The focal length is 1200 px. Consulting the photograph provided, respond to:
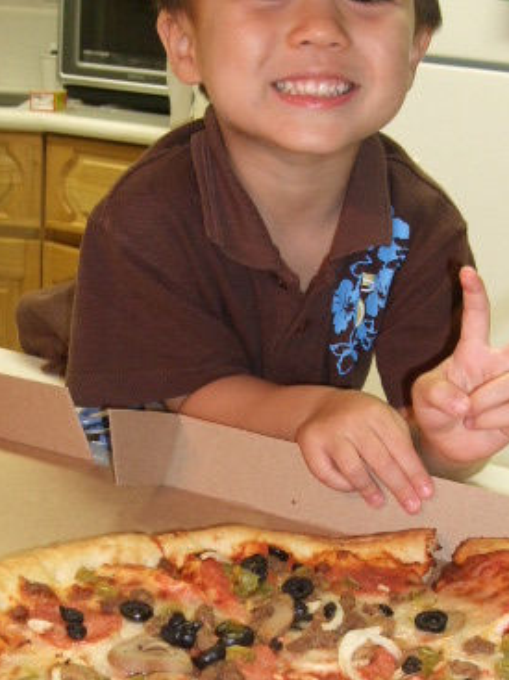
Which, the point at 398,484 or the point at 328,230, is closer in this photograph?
the point at 398,484

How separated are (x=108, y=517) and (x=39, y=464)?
0.50 ft

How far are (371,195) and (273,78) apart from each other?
0.25 meters

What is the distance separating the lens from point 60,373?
163cm

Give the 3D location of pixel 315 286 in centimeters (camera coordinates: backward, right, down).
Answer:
(-162, 8, -7)

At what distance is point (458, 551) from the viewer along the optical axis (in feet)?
4.25

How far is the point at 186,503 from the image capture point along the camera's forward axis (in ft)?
4.72

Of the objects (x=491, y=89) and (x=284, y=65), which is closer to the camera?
(x=284, y=65)

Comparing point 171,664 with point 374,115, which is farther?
point 374,115

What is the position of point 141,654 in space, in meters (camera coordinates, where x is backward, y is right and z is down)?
(-1.13, -0.11, 0.30)

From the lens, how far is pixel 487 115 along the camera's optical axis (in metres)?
2.59

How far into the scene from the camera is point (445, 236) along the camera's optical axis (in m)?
1.72

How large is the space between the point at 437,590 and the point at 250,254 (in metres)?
0.54

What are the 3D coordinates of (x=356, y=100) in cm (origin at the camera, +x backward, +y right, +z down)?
(-151, 13, -30)

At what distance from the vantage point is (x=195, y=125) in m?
1.81

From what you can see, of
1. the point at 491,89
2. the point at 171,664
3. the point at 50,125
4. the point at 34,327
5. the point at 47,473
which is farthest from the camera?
the point at 50,125

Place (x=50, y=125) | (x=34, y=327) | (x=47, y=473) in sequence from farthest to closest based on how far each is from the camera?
(x=50, y=125) → (x=34, y=327) → (x=47, y=473)

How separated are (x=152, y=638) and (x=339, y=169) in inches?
30.4

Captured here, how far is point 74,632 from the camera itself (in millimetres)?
1163

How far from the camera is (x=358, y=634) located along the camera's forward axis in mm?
1169

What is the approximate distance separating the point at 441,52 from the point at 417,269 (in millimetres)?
1111

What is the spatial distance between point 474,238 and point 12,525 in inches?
61.2

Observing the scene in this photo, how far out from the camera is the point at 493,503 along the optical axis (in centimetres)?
132
